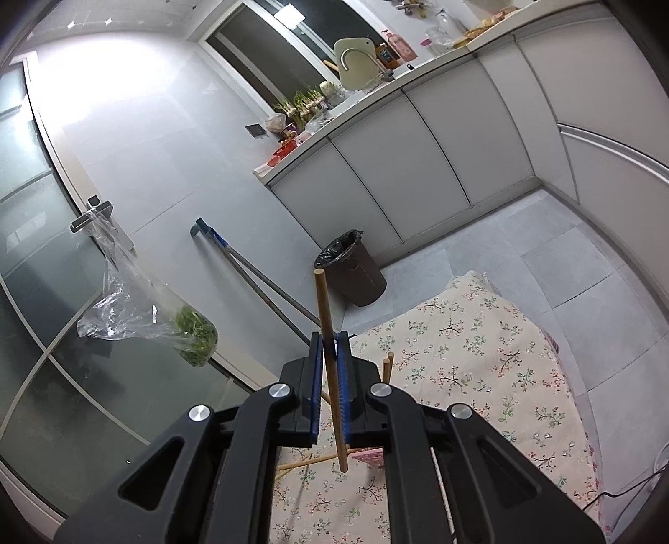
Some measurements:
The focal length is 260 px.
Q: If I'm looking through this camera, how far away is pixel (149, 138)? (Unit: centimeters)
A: 71 cm
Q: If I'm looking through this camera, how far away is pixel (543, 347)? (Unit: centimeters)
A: 31 cm
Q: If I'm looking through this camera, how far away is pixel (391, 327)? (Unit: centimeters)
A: 60 cm
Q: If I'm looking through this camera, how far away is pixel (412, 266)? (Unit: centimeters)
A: 125 cm
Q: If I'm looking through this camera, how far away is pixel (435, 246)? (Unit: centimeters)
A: 124 cm
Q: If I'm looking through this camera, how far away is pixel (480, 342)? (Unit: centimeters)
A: 41 cm
